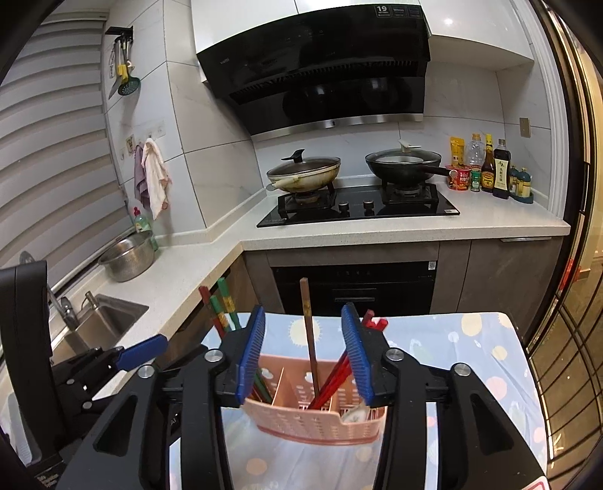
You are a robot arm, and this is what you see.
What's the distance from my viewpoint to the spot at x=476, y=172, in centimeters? That's 82.4 centimeters.
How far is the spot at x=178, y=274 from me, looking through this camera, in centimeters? Looks like 66.8 centimeters.
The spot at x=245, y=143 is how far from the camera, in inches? About 44.0 inches.
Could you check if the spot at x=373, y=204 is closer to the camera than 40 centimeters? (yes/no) No.
